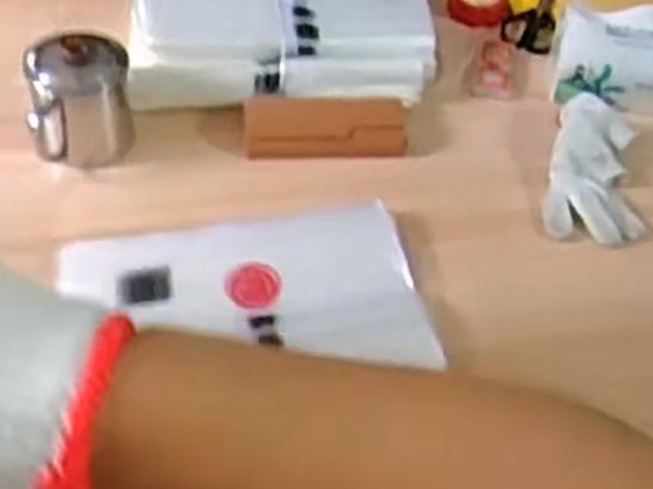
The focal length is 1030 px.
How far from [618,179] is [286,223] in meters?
0.315

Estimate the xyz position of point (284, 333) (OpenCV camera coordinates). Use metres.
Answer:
(-0.033, 0.070, 0.814)

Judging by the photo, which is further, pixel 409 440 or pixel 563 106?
pixel 563 106

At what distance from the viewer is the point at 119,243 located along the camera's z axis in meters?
0.882

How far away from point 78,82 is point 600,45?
1.617ft

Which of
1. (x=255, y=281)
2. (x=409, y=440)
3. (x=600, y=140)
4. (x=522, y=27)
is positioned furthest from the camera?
(x=522, y=27)

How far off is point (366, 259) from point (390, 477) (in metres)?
0.605

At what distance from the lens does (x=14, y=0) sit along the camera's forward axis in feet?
3.741

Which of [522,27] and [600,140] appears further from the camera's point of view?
[522,27]

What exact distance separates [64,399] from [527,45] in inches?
38.48

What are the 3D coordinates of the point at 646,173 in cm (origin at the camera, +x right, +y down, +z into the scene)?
(30.3, -6.8, 96.7)

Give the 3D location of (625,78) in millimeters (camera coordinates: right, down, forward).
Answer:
(295, -164, 1011)

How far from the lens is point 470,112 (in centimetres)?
102.7

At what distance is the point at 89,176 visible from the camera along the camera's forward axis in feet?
3.180

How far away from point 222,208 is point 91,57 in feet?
0.578

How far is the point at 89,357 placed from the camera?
0.746 feet

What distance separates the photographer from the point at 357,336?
0.817 m

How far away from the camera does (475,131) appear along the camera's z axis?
1016 mm

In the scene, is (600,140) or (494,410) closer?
(494,410)

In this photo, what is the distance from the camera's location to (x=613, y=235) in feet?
3.022

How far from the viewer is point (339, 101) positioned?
971 millimetres

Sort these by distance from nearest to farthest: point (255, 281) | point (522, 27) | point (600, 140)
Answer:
point (255, 281), point (600, 140), point (522, 27)

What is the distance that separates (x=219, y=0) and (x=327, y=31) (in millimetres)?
114
